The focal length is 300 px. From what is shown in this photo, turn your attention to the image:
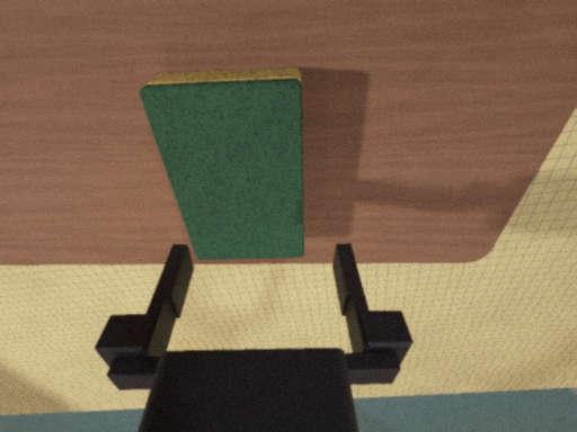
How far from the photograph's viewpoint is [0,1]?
0.425ft

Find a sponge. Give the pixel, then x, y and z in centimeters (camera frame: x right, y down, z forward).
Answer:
(233, 159), at (-2.7, -2.8, 14.8)

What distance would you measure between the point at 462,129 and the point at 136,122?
0.593ft

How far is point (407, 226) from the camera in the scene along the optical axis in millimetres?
210

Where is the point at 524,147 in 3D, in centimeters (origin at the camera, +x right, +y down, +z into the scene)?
(13.7, -4.0, 17.1)

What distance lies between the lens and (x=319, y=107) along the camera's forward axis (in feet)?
0.517

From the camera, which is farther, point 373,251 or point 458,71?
point 373,251

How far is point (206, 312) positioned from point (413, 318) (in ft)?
0.650

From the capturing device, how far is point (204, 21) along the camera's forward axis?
0.134 metres

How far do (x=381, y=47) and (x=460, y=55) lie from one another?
38 mm

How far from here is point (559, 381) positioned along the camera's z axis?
0.373 meters

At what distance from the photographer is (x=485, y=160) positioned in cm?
17.7

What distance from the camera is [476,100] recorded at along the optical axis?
0.155 meters

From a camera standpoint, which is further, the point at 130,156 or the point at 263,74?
the point at 130,156

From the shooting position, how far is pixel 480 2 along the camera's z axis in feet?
0.421

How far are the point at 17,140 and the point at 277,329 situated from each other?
0.822 feet

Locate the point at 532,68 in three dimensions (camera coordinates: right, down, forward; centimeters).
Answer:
(11.9, -7.2, 14.5)
